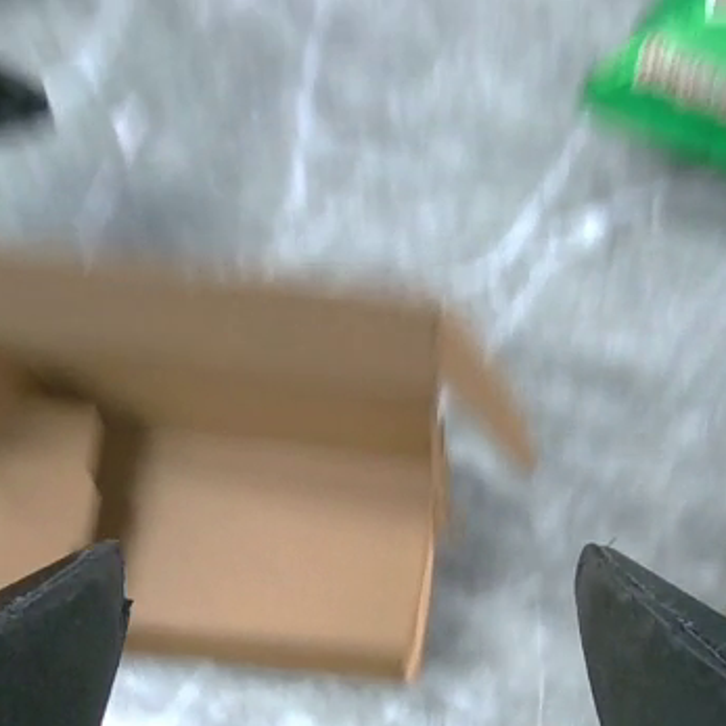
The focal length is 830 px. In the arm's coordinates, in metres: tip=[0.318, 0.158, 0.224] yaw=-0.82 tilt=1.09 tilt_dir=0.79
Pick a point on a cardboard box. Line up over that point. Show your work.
Cardboard box: pixel (239, 425)
Where the gripper would land: (407, 607)
Gap right in the image ≈ -0.071 m
Gap up in the image ≈ 0.077 m
Image right, in the arm's axes = (cos(yaw), sin(yaw)) = (cos(-0.82), sin(-0.82)) = (0.682, -0.731)
Image up, in the arm's axes = (-sin(yaw), cos(yaw)) = (0.731, 0.682)
Move = gap right × image right + gap up × image up = -0.071 × (0.682, -0.731) + 0.077 × (0.731, 0.682) = (0.008, 0.104) m
Goal = tip + move = (0.318, 0.158) + (0.008, 0.104) = (0.326, 0.262) m
Distance to move = √(0.008² + 0.104²) = 0.104 m
Lined up before moving (within 0.02 m)? 0.104 ≥ 0.02, so no
